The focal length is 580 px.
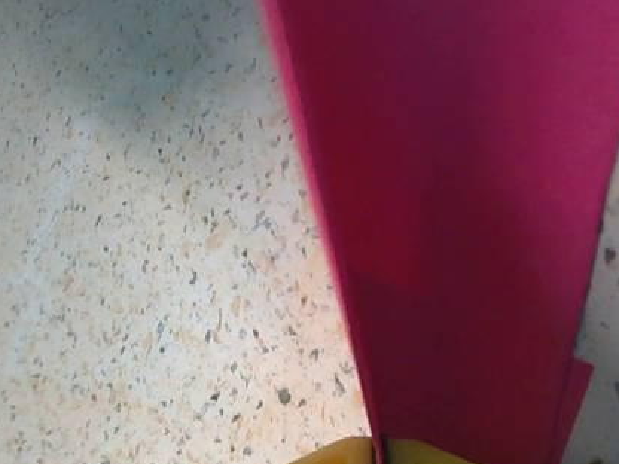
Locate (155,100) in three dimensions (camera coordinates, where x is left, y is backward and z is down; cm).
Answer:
(4.8, -19.3, -4.2)

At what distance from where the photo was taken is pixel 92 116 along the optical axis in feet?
0.723

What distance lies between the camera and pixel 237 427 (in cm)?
13.5

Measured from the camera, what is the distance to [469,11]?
0.363ft

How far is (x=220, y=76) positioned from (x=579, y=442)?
133 millimetres

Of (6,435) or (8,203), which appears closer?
(6,435)

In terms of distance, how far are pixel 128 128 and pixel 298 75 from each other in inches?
3.21

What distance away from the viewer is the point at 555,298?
9.0 centimetres

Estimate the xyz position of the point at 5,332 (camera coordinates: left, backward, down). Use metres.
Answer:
(0.113, -0.230, 0.038)

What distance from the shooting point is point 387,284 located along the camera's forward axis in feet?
0.361

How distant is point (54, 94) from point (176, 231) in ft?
0.381

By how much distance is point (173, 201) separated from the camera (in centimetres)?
17.3

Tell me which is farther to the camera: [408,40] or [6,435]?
[6,435]

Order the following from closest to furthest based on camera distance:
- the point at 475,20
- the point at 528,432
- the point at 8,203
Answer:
the point at 528,432 → the point at 475,20 → the point at 8,203

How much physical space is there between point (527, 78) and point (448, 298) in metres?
0.041

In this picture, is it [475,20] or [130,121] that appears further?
[130,121]

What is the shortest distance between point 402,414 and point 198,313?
69 mm

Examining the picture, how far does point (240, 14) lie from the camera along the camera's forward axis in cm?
17.1

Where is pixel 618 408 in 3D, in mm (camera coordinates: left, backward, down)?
(-46, -81, 26)

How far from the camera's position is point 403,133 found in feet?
0.381

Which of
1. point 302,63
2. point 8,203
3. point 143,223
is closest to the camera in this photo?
point 302,63

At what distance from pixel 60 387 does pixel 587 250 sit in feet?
0.553

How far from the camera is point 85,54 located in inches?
9.31
